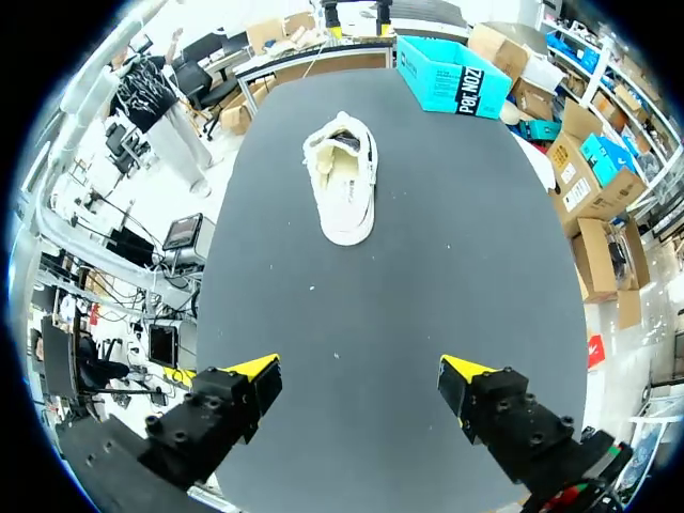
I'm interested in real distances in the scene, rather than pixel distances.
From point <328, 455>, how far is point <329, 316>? 20.2 centimeters
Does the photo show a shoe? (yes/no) Yes
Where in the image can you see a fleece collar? Not in frame
